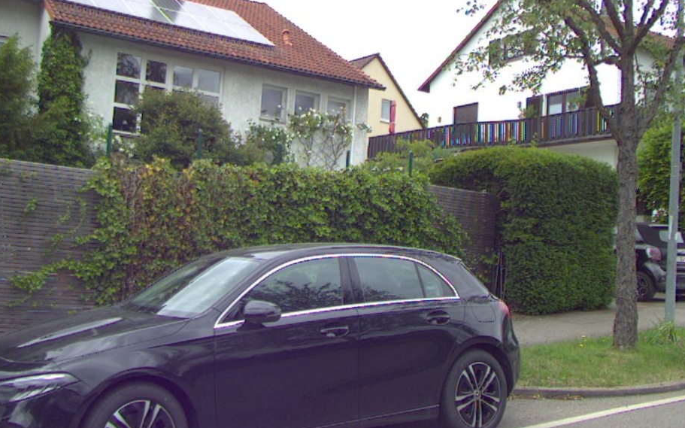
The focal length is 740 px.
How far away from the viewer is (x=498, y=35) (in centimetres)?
909

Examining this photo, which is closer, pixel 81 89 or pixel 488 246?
pixel 488 246

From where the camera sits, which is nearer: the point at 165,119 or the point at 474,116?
the point at 165,119

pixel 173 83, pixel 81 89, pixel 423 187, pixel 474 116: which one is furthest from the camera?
pixel 474 116

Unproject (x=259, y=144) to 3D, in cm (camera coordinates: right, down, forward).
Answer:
(-206, -164, 1813)

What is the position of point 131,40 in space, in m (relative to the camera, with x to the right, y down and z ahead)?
(-5.03, -3.96, 17.06)

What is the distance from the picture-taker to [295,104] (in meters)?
20.9

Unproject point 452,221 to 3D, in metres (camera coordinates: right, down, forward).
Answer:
(1.79, 0.12, 12.80)

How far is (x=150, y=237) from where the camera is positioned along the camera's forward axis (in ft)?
30.7

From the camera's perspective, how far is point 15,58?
14.0m

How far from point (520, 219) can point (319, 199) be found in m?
3.75

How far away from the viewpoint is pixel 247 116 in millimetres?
18759

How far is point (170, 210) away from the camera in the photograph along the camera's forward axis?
9.48 m

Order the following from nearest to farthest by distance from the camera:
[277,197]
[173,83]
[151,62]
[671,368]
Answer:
[671,368] < [277,197] < [173,83] < [151,62]

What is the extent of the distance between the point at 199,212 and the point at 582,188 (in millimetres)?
7134

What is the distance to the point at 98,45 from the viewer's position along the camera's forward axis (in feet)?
54.3

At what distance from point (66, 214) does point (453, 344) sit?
527 cm

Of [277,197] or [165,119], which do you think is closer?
[277,197]

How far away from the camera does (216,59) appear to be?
721 inches

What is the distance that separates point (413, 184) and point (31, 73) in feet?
27.2

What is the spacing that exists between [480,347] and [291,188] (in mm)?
5194

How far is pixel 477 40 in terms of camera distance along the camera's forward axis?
1106 centimetres

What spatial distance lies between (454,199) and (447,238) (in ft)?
2.45
